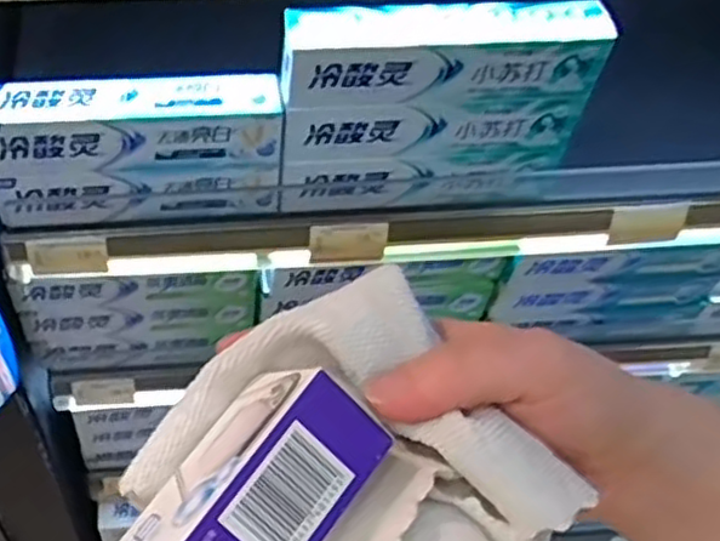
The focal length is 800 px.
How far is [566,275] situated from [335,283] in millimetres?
235

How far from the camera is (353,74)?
1.959 ft

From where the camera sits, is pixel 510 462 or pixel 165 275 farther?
pixel 165 275

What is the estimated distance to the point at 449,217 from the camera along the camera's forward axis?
737 millimetres

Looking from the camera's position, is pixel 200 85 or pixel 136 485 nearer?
pixel 136 485

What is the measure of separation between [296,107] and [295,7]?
0.224 feet

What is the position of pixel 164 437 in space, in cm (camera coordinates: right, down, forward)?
(-7.1, 6.0, 27.9)

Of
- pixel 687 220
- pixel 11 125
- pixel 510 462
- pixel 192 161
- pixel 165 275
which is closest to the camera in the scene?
pixel 510 462

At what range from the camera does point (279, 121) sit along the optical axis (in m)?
0.615

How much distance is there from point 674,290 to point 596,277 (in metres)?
0.113

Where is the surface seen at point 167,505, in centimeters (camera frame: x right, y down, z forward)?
(-6.3, 7.7, 25.0)

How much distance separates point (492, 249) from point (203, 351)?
30.7 centimetres

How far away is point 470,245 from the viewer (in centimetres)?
76.7

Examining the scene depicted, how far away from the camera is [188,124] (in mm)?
597

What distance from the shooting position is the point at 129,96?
23.56 inches

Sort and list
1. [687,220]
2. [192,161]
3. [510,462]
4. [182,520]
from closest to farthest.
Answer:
[182,520], [510,462], [192,161], [687,220]

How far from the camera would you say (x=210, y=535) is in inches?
8.72

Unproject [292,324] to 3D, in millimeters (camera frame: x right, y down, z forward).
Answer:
(-24, 19, 272)

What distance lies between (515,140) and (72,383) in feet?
1.649

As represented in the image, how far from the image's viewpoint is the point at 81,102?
58.4 centimetres

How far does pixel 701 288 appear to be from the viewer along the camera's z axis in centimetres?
92.6

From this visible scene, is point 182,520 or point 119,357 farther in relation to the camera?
point 119,357

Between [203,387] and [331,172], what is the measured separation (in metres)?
0.405
